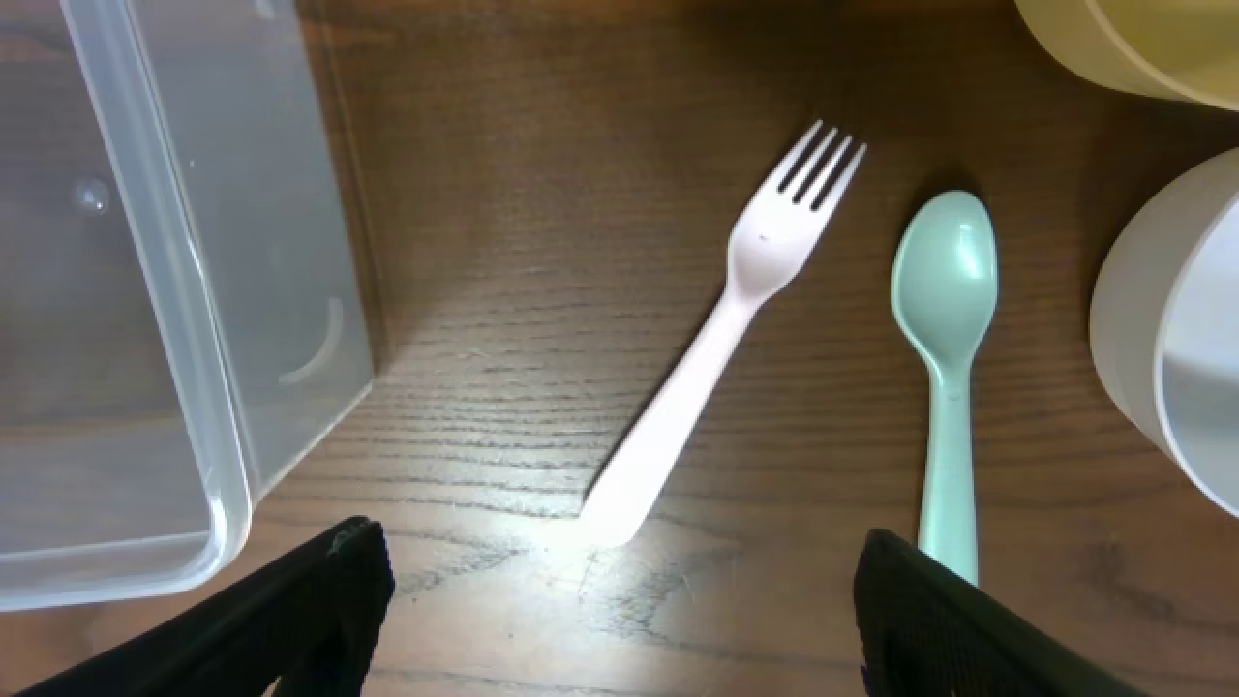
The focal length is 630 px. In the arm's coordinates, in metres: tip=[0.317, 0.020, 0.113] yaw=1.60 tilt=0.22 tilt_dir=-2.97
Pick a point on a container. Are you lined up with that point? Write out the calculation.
Container: at (186, 347)
Where the gripper would land: (627, 369)
Offset right in the picture ≈ -0.081 m
Offset up in the picture ≈ 0.029 m
Picture right, in the arm's axes = (cos(yaw), sin(yaw)) = (cos(1.60), sin(1.60)) = (-0.029, 1.000)
Picture up, in the arm's axes = (-sin(yaw), cos(yaw)) = (-1.000, -0.029)
Move = offset right * picture right + offset up * picture up = -0.081 * (-0.029, 1.000) + 0.029 * (-1.000, -0.029) = (-0.027, -0.082) m
Target = tip + move = (0.317, 0.020) + (-0.027, -0.082) = (0.290, -0.062) m
Length of the move = sqrt((-0.027)^2 + (-0.082)^2) = 0.086 m
Lined up (within 0.02 m)? 0.086 >= 0.02, so no
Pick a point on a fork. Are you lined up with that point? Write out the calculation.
Fork: at (794, 204)
Where the gripper would land: (627, 369)
Offset right in the picture ≈ 0.053 m
Offset up in the picture ≈ 0.056 m
Picture right, in the arm's axes = (cos(yaw), sin(yaw)) = (cos(1.60), sin(1.60)) = (-0.029, 1.000)
Picture up, in the arm's axes = (-sin(yaw), cos(yaw)) = (-1.000, -0.029)
Move = offset right * picture right + offset up * picture up = 0.053 * (-0.029, 1.000) + 0.056 * (-1.000, -0.029) = (-0.058, 0.051) m
Target = tip + move = (0.317, 0.020) + (-0.058, 0.051) = (0.259, 0.071) m
Length of the move = sqrt((-0.058)^2 + 0.051^2) = 0.077 m
Lined up (within 0.02 m)? 0.077 >= 0.02, so no
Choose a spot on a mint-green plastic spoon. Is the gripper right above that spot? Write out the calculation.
Mint-green plastic spoon: at (943, 273)
Where the gripper would land: (627, 369)
Offset right in the picture ≈ 0.099 m
Offset up in the picture ≈ 0.035 m
Picture right, in the arm's axes = (cos(yaw), sin(yaw)) = (cos(1.60), sin(1.60)) = (-0.029, 1.000)
Picture up, in the arm's axes = (-sin(yaw), cos(yaw)) = (-1.000, -0.029)
Move = offset right * picture right + offset up * picture up = 0.099 * (-0.029, 1.000) + 0.035 * (-1.000, -0.029) = (-0.038, 0.098) m
Target = tip + move = (0.317, 0.020) + (-0.038, 0.098) = (0.279, 0.118) m
Length of the move = sqrt((-0.038)^2 + 0.098^2) = 0.105 m
Lined up (within 0.02 m)? 0.105 >= 0.02, so no
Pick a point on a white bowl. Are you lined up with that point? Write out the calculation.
White bowl: at (1164, 316)
Where the gripper would land: (627, 369)
Offset right in the picture ≈ 0.141 m
Offset up in the picture ≈ 0.028 m
Picture right, in the arm's axes = (cos(yaw), sin(yaw)) = (cos(1.60), sin(1.60)) = (-0.029, 1.000)
Picture up, in the arm's axes = (-sin(yaw), cos(yaw)) = (-1.000, -0.029)
Move = offset right * picture right + offset up * picture up = 0.141 * (-0.029, 1.000) + 0.028 * (-1.000, -0.029) = (-0.032, 0.140) m
Target = tip + move = (0.317, 0.020) + (-0.032, 0.140) = (0.285, 0.160) m
Length of the move = sqrt((-0.032)^2 + 0.140^2) = 0.144 m
Lined up (within 0.02 m)? 0.144 >= 0.02, so no
